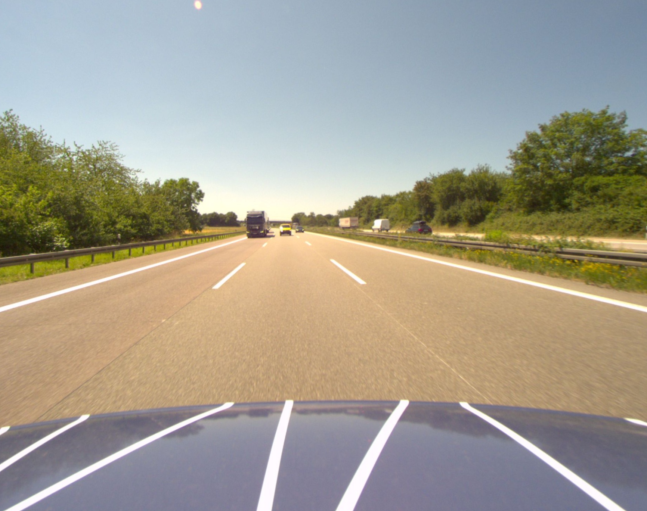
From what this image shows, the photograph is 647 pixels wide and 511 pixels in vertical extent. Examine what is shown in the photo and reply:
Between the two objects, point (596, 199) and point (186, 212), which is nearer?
point (596, 199)

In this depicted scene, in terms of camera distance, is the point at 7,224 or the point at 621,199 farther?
the point at 621,199

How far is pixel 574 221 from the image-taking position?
3833 centimetres

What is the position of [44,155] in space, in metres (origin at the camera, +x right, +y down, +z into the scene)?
(-24.25, -8.62, 26.52)

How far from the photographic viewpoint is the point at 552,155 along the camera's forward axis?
1736 inches

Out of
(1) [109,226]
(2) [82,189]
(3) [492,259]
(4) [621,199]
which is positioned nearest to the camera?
(3) [492,259]

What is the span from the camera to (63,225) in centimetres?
1920

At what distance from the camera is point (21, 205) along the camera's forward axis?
16.7 m

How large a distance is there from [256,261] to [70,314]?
9.71 m

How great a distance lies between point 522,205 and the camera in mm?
51699

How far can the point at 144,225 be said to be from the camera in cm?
3240

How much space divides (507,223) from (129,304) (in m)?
50.5

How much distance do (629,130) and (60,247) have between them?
60483 millimetres

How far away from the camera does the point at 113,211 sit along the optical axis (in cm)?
2708

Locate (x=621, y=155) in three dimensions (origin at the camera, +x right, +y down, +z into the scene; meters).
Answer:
(35.59, -12.27, 44.31)

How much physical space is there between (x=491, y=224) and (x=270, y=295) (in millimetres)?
51617

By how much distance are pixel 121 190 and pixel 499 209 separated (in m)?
52.7

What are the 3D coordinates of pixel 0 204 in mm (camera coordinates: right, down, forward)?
(-17135, -2648, 16138)

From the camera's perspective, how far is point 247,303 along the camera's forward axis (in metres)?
7.36

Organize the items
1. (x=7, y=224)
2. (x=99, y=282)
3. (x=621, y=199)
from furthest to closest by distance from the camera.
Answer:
(x=621, y=199)
(x=7, y=224)
(x=99, y=282)

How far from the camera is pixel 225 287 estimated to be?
30.4 feet

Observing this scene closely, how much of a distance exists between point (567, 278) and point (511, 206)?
4878 centimetres
